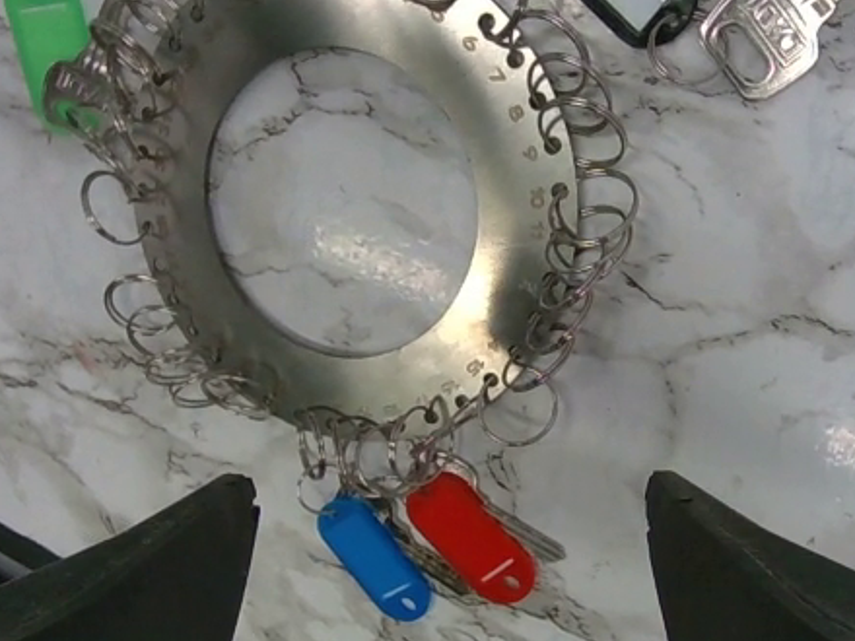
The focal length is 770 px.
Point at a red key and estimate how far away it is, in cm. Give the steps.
Location: (492, 560)
Opposite edges: (424, 486), (525, 594)
Apparent size = √((525 - 424)² + (594 - 486)²) = 148 px
Real size ≈ 4.6 cm
Depth = focal length × real size / apparent size = 770 × 4.6 / 148 = 23.9 cm
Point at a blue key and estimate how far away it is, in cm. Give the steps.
Location: (358, 539)
Opposite edges: (330, 502), (420, 617)
Apparent size = √((420 - 330)² + (617 - 502)²) = 146 px
Real size ≈ 4.8 cm
Depth = focal length × real size / apparent size = 770 × 4.8 / 146 = 25.3 cm
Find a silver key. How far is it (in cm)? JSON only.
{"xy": [780, 16], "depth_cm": 17.0}
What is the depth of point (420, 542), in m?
0.246
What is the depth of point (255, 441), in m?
0.255
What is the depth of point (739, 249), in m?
0.189
